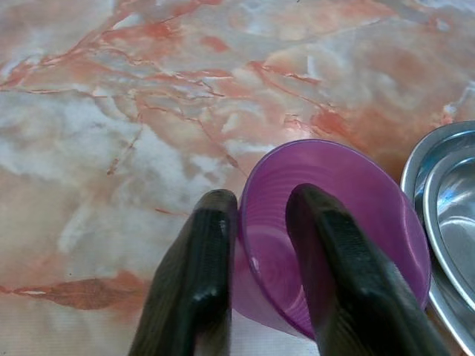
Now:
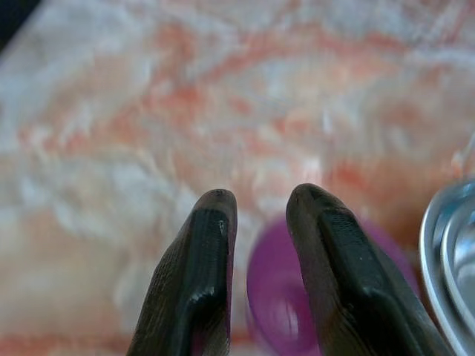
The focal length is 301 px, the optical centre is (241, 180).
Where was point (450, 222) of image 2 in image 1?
[436, 167]
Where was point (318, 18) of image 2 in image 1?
out of view
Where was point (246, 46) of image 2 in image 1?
out of view
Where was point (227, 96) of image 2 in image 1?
[201, 33]
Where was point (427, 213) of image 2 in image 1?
[411, 159]
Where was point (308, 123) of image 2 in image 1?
[290, 66]
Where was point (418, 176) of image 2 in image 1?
[405, 126]
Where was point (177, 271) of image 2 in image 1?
on the gripper
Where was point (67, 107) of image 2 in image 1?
[13, 37]
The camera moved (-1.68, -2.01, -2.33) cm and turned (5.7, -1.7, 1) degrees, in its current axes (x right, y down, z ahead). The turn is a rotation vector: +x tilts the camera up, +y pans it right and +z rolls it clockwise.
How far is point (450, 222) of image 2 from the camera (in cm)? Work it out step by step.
Match in image 1: (436, 167)
Lens distortion: small
Without the rotation = (436, 167) rotated by (-5.7, 1.7, -1) degrees = (449, 193)
Disparity in y = 193 - 222 = -29 px
Pixels from centre = 193 - 180 = 13 px
Depth = (focal length * move down - pixels from centre * move ahead) / disparity = (301 * (-2.01) - 13 * (-2.33)) / (-29) = (-605.01 - (-30.29)) / (-29) = -574.72 / (-29) = 19.8 cm
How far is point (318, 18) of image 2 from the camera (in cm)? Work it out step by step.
Match in image 1: out of view, so can't triangulate
Estimated depth: about 44.9 cm
